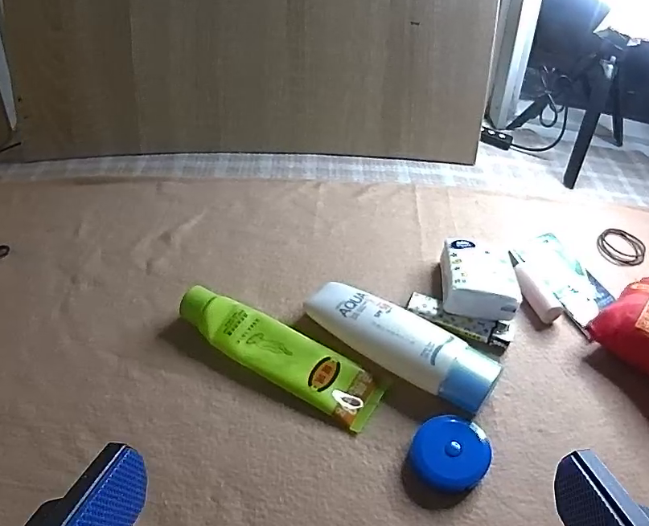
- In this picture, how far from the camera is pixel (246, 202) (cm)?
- About 46.9 centimetres.
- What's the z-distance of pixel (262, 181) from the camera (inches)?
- About 19.4 inches.
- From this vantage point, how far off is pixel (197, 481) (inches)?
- About 10.6 inches.
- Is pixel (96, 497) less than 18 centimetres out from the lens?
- Yes.
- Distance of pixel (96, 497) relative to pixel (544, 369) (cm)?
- About 32.5 centimetres.
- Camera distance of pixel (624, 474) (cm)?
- About 26.6 centimetres.
